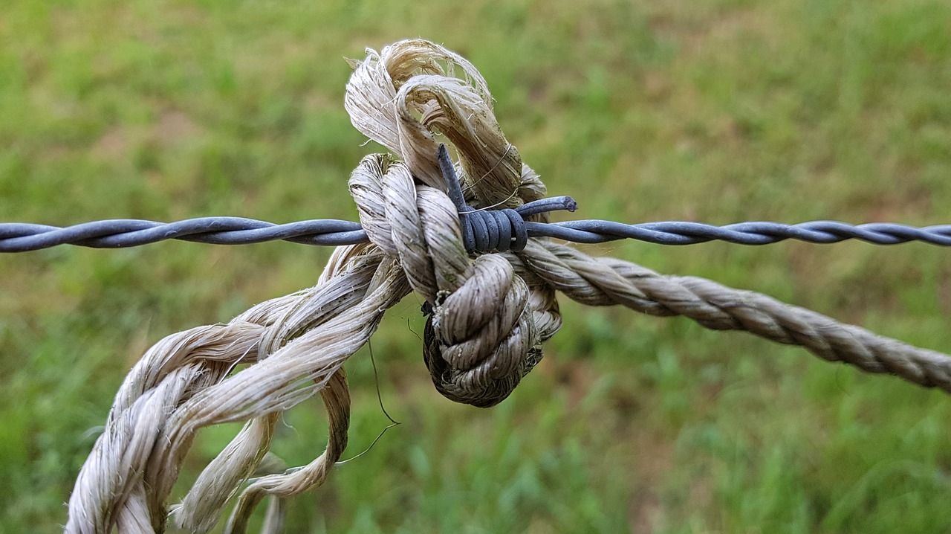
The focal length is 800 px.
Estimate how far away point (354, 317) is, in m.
0.136
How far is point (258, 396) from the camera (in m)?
0.126
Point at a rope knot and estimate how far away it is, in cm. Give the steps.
Pixel: (452, 281)
Endpoints: (386, 155), (513, 387)
Size in the image = √((513 - 386)² + (387 - 155)²) = 264 px
True size ≈ 4.3 cm
Depth = focal length · true size / size in the image = 800 · 4.3 / 264 = 13.0 cm
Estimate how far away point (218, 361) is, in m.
0.137
